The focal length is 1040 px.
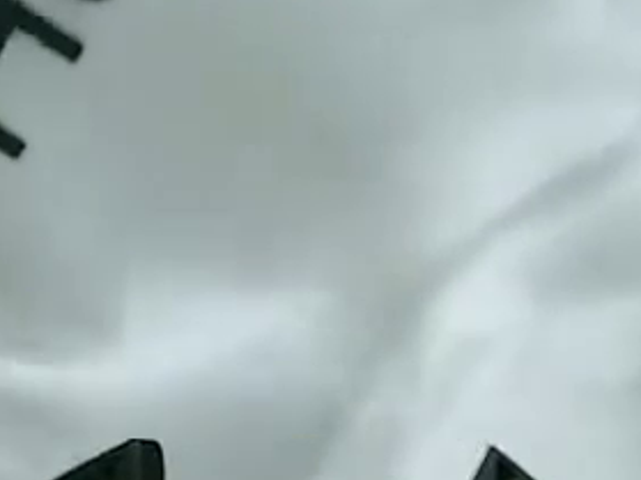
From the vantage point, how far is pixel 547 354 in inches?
6.26

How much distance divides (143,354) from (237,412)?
0.02 metres

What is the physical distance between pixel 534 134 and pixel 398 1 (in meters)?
0.03

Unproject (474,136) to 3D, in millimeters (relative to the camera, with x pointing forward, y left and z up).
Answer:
(145, -20, 14)

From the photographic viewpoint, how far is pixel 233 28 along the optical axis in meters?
0.14

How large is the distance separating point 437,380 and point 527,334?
0.01 m

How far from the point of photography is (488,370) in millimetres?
160

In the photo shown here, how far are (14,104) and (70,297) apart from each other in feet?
0.10

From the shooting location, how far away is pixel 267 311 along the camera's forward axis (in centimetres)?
15.4

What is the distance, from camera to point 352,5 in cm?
13.7

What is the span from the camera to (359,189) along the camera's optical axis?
147 millimetres

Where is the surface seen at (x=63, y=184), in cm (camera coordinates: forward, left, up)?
(14.4, 3.6, 0.8)

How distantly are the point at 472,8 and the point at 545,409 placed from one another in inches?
2.44

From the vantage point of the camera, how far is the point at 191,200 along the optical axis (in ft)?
0.48

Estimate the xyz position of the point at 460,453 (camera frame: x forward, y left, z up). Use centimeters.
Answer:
(16.5, -2.2, -3.3)

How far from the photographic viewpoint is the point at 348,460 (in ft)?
0.54

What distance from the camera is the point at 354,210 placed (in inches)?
5.85
